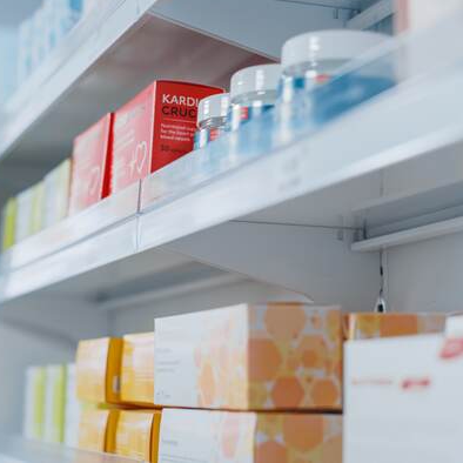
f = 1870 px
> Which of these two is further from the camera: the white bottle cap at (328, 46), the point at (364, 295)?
the point at (364, 295)
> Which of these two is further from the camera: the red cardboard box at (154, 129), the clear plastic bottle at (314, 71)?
the red cardboard box
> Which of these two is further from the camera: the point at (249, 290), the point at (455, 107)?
the point at (249, 290)
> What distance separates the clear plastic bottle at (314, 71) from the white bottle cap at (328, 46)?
roughly 1.7 centimetres
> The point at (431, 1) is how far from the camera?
roughly 96.9 centimetres
